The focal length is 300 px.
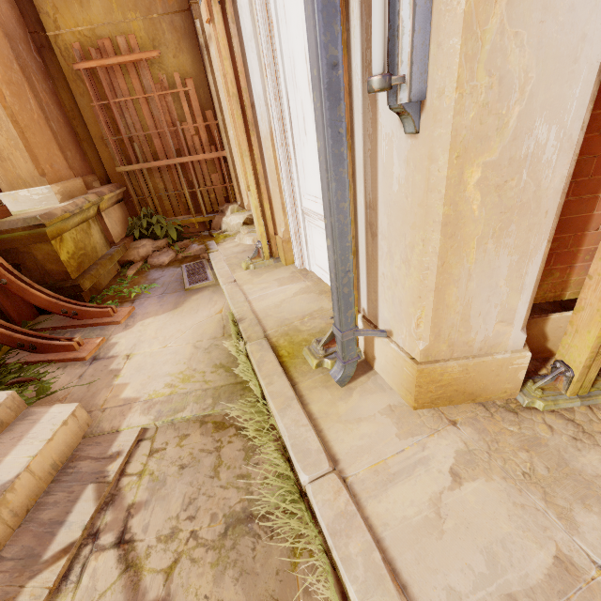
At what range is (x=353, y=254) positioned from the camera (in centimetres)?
221

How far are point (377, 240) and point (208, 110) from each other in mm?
5362

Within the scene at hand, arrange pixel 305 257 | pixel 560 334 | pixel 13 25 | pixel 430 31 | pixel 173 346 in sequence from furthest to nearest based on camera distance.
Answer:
pixel 13 25 → pixel 305 257 → pixel 173 346 → pixel 560 334 → pixel 430 31

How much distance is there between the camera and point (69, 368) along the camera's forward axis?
3.29m

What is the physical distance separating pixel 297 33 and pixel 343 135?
2.00 metres

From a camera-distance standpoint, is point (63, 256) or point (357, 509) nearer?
point (357, 509)

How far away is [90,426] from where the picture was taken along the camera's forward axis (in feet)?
8.33

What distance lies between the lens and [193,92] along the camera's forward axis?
5465 mm

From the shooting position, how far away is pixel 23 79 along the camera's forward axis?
14.4 ft

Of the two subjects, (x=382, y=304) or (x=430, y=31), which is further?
(x=382, y=304)

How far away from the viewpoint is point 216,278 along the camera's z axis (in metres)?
4.82

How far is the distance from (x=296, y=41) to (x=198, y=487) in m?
3.79

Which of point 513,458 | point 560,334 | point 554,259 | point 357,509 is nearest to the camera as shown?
point 357,509

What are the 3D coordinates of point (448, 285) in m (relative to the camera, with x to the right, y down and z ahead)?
(0.82, -0.09, 1.66)

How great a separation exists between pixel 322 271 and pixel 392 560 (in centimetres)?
300

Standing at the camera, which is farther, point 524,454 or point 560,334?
point 560,334

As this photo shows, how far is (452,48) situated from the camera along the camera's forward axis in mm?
1153

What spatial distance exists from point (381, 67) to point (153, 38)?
19.5ft

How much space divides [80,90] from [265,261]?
475 cm

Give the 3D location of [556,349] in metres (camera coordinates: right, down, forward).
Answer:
(1.98, 0.38, 2.33)

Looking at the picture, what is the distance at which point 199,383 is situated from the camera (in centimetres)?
282

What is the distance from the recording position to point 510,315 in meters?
1.78

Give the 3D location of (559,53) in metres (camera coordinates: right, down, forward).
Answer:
(1.00, -0.95, 1.16)
